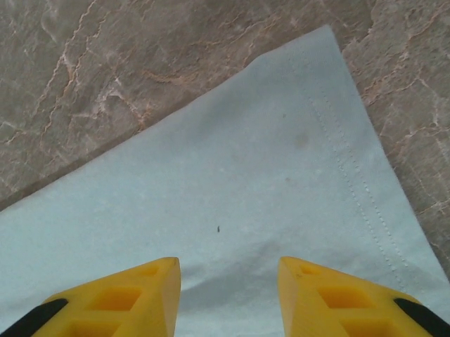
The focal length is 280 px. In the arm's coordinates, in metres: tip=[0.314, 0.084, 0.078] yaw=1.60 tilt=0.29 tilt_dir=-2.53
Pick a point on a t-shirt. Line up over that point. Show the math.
T-shirt: at (246, 175)
Spot straight below the gripper: (246, 205)
Error right in the picture ≈ -0.001 m
Error up in the picture ≈ 0.017 m
Picture right, in the arm's axes = (cos(yaw), sin(yaw)) = (cos(1.60), sin(1.60)) = (-0.029, 1.000)
Picture up, in the arm's axes = (-sin(yaw), cos(yaw)) = (-1.000, -0.029)
Move = error right × picture right + error up × picture up = -0.001 × (-0.029, 1.000) + 0.017 × (-1.000, -0.029) = (-0.017, -0.001) m
Goal = tip + move = (0.314, 0.084) + (-0.017, -0.001) = (0.297, 0.083) m
Length of the move = √((-0.017)² + (-0.001)²) = 0.017 m
Lined up to begin with (within 0.02 m)? 0.017 < 0.02, so yes
